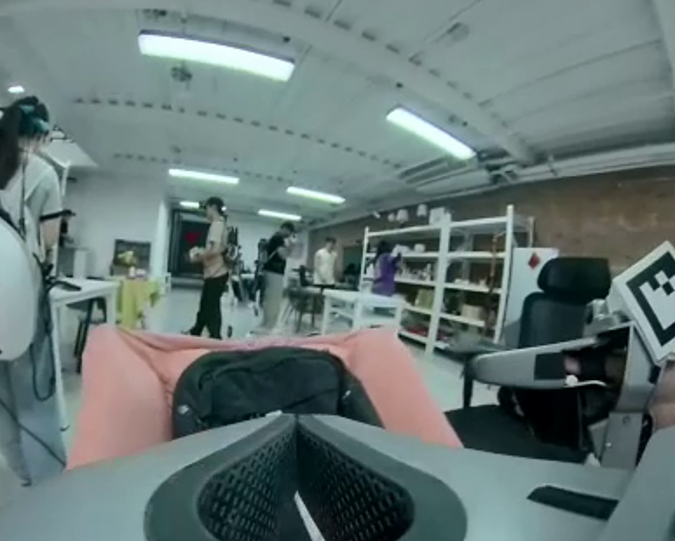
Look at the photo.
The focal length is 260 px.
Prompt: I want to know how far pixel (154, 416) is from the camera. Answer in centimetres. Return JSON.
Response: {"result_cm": 29.8}

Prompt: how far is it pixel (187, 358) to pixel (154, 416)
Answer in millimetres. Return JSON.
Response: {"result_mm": 123}

